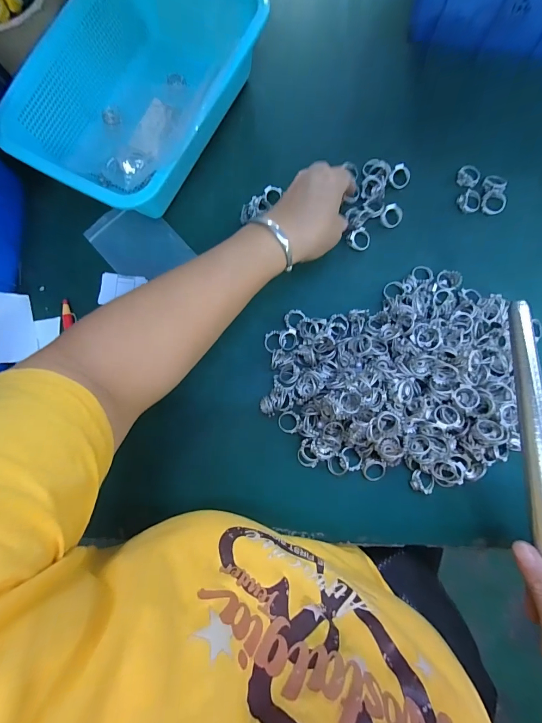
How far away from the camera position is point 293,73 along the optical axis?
0.392 m

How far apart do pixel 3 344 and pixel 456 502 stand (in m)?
0.478

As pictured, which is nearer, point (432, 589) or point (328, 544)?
point (328, 544)

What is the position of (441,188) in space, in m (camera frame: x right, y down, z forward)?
(0.185, -0.188, 0.360)

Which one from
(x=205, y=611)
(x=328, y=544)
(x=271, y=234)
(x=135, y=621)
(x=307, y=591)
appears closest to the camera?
(x=135, y=621)

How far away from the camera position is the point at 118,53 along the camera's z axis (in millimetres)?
370

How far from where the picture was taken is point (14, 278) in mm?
375

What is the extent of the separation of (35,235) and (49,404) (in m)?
0.310

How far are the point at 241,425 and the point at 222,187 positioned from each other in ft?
0.860

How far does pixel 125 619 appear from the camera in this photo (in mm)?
136

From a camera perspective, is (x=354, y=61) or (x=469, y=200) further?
(x=354, y=61)

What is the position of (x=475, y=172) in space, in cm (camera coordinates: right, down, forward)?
(22.0, -20.3, 35.5)

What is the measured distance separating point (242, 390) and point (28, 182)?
13.94 inches

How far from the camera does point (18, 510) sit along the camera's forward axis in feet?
0.451

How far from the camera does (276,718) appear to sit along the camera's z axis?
0.462 feet

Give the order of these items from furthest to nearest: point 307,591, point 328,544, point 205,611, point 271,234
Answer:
point 328,544, point 271,234, point 307,591, point 205,611

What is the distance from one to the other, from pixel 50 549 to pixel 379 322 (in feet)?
1.007

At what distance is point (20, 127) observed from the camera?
33.1 cm

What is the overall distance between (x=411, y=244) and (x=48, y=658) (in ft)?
1.344

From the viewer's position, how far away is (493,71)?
0.381 meters

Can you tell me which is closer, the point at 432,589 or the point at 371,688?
the point at 371,688

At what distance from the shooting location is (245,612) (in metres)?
0.176

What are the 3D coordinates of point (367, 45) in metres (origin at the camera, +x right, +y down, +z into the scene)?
(0.116, -0.380, 0.397)
